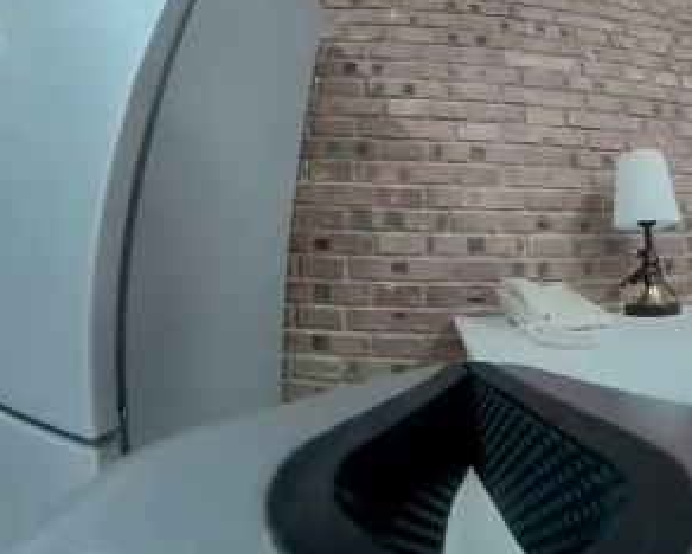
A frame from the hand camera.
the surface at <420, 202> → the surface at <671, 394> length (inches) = 26.7
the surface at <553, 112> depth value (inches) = 29.7
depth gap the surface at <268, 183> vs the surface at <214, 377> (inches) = 5.6
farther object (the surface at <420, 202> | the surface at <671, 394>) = surface at <420, 202>
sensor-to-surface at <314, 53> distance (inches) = 31.1
